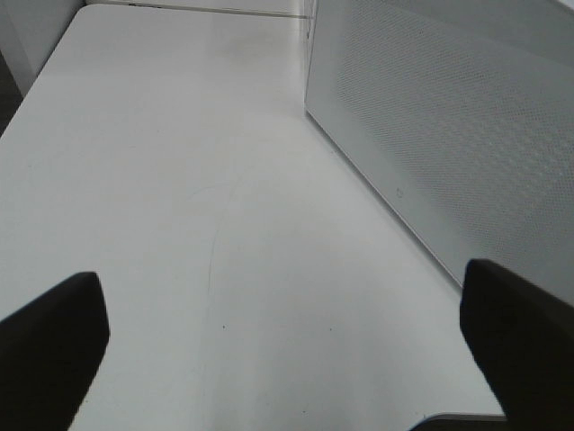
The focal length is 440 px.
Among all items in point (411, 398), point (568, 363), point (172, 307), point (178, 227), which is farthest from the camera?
point (178, 227)

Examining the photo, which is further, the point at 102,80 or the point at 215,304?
the point at 102,80

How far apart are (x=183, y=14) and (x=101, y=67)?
17.4cm

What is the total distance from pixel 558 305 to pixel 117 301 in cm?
36.4

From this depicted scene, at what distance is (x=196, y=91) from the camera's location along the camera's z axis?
574 millimetres

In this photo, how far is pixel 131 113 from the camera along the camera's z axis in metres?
0.54

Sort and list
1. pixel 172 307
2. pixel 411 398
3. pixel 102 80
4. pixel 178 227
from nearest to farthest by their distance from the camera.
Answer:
pixel 411 398, pixel 172 307, pixel 178 227, pixel 102 80

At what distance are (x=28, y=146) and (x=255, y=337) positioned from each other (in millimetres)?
337

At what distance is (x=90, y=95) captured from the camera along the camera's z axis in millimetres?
554

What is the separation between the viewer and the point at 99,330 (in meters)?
0.12

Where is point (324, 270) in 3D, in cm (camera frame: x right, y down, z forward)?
(3.5, 5.2, 42.4)

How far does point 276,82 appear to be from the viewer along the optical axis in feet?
1.96

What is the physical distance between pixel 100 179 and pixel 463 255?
370 millimetres

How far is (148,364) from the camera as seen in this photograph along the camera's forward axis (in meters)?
0.36

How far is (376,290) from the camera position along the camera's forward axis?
16.35 inches

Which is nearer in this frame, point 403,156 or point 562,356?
point 562,356

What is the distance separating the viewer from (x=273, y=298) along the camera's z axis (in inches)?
15.89

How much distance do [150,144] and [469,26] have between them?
353 millimetres

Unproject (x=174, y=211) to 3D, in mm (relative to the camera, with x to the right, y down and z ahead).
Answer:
(-114, -4, 454)

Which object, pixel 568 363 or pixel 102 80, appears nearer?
pixel 568 363

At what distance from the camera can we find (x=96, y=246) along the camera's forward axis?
423mm

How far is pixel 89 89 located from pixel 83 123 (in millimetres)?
65

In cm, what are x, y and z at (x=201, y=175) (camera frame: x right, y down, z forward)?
(-9.4, -4.4, 48.5)
